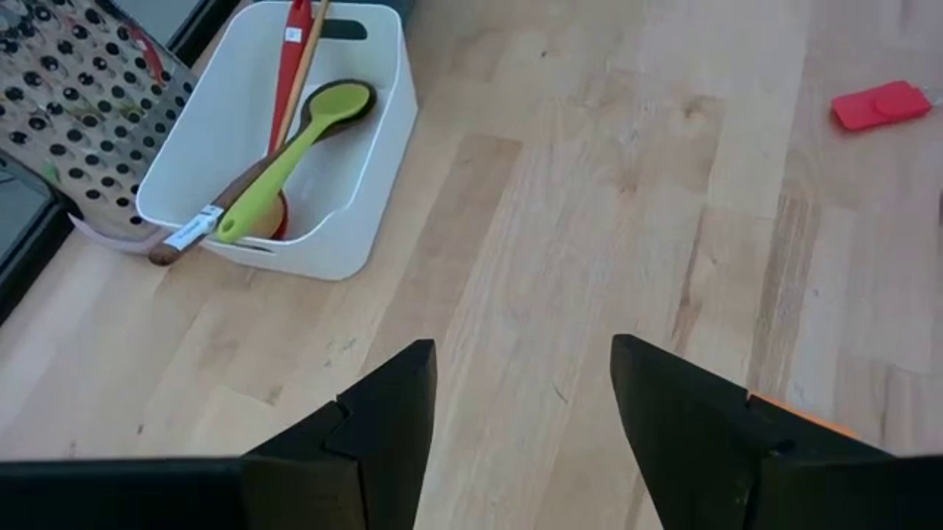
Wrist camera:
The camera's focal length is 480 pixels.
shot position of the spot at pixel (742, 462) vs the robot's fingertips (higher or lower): Lower.
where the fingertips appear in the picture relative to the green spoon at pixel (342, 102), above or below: Below.
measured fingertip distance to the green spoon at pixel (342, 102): 33.3 cm.
